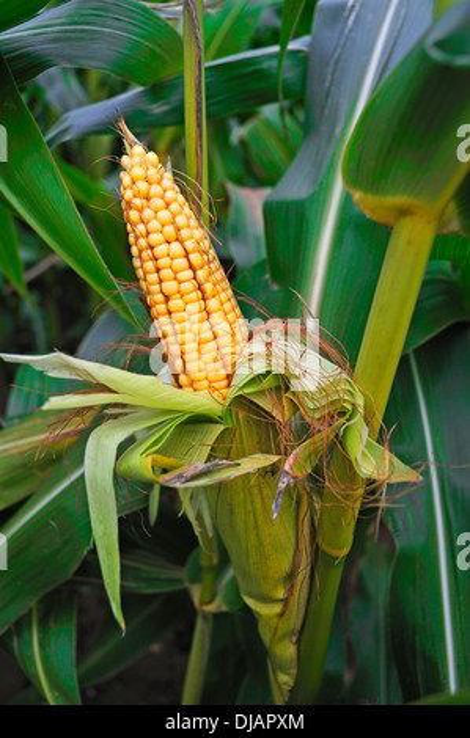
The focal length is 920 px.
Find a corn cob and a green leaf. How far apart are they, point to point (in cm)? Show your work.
Corn cob: at (179, 275), depth ≈ 44.2 cm
Green leaf: at (167, 96), depth ≈ 61.0 cm
Offset in the image plane ≈ 13.7 cm
Depth offset = 61.0 − 44.2 = 16.8 cm
Straight-line distance = √(offset in the image plane² + depth offset²) = √(13.7² + 16.8²) = 21.7 cm
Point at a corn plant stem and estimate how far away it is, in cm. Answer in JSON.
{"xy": [376, 399], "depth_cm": 45.4}
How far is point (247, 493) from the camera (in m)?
0.47
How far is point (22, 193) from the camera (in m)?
0.52
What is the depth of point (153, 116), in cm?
62.3
